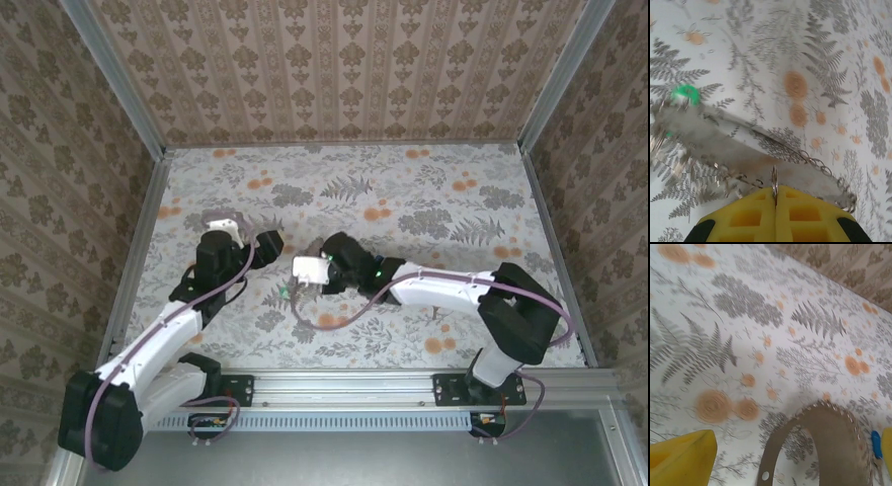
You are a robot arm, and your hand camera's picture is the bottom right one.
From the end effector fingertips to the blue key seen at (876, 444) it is 30.8 centimeters.
